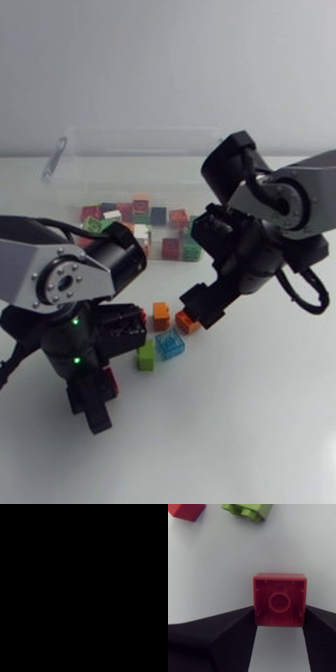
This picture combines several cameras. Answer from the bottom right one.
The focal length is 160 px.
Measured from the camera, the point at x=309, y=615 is 84 millimetres away.
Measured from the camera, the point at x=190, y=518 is 121 millimetres away.
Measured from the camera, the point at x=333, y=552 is 109 millimetres away.
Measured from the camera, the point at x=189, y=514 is 115 millimetres away.
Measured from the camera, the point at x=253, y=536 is 121 millimetres away.
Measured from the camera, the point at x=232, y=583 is 134 millimetres away.
